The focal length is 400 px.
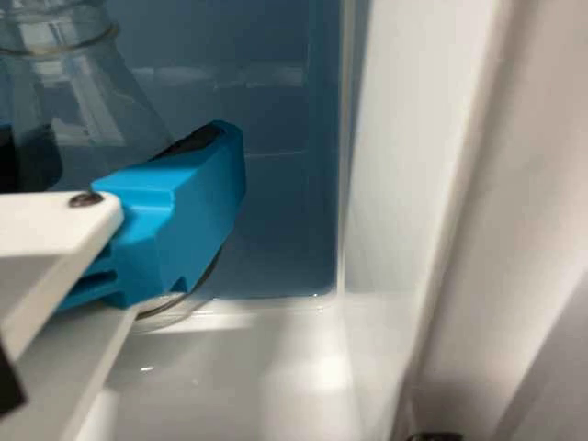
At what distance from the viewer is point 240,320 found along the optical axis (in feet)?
0.582

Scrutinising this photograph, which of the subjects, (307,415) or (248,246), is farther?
(248,246)

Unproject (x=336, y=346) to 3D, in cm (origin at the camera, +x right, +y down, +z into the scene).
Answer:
(1.9, 5.1, 16.4)

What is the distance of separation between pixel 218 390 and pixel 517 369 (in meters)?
0.116

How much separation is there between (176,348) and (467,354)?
130mm

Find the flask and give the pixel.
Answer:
[84, 83]

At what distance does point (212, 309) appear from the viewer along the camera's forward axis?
18.3 cm

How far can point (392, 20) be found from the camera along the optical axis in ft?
0.259

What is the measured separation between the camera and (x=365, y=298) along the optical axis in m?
0.121

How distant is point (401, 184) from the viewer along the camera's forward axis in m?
0.078

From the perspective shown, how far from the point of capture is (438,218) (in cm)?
6.0

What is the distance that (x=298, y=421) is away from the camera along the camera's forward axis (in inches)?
5.64

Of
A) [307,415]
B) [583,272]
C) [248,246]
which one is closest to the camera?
[583,272]

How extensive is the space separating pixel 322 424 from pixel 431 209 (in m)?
0.108

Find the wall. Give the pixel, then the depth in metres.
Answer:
[413,184], 0.071 metres

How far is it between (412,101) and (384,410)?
77mm

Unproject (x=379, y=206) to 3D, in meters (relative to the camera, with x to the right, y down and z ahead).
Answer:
(0.022, -0.004, 0.097)

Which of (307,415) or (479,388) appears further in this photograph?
(307,415)

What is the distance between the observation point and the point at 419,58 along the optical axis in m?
0.065
